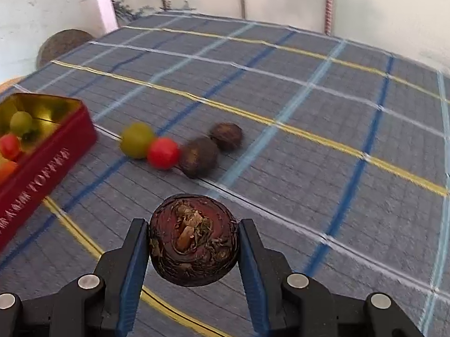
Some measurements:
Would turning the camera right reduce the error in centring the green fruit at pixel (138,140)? No.
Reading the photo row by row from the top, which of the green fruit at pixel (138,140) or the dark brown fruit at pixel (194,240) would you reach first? The green fruit.
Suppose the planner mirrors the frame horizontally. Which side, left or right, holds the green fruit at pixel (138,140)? Right.
